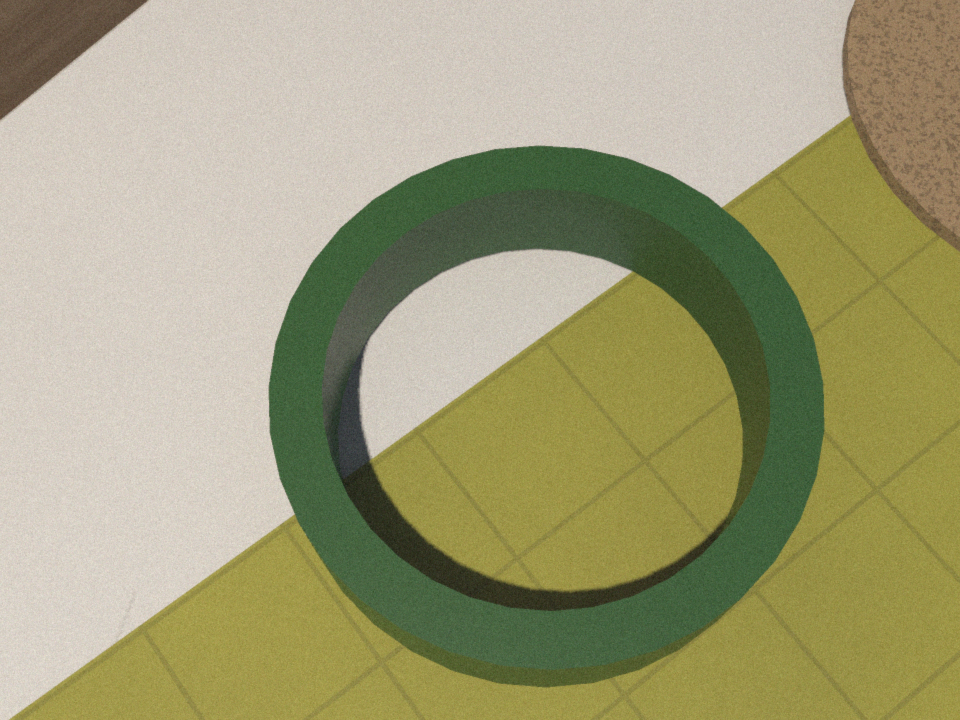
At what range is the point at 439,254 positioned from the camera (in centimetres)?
23.3

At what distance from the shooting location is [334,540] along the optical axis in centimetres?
19.7

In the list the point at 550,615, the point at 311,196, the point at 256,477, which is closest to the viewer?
the point at 550,615

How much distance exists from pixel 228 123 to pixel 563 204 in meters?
0.078

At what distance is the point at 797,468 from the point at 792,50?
0.105 metres

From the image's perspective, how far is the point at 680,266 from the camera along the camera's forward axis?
226mm

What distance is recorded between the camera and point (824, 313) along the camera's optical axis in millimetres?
237

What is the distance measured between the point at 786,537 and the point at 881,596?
0.033 m

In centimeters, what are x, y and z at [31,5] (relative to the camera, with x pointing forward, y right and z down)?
(52.2, -19.3, -15.2)

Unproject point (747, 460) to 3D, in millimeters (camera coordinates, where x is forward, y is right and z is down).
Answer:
(219, 48, 18)

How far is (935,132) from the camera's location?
0.247m

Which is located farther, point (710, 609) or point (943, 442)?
point (943, 442)

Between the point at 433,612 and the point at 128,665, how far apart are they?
6.0 cm

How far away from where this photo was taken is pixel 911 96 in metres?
0.250

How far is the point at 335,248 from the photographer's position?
0.708ft

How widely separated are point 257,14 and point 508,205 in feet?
0.269

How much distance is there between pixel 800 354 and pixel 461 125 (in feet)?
0.293

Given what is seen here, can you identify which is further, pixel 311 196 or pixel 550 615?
pixel 311 196

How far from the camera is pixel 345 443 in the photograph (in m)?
0.229

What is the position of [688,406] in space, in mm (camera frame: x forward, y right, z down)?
(230, 39, 9)

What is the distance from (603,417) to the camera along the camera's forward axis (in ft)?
0.752

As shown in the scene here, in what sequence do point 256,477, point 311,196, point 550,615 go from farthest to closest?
point 311,196
point 256,477
point 550,615
